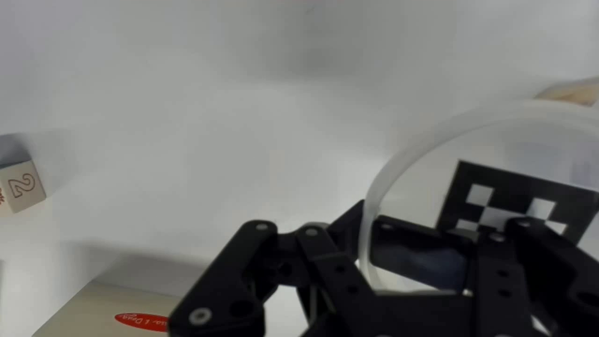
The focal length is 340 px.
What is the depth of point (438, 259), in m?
0.101
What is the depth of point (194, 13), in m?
0.221
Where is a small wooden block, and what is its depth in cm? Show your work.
Pixel: (21, 188)
Edges: (15, 163), (23, 209)
Span in the image = sqrt((23 - 15)^2 + (209 - 163)^2) = 47 px
Actual span: about 3.2 cm
Distance from the camera = focal length * actual span / span in the image = 340 * 3.2 / 47 = 23.1 cm
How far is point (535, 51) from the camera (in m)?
0.227
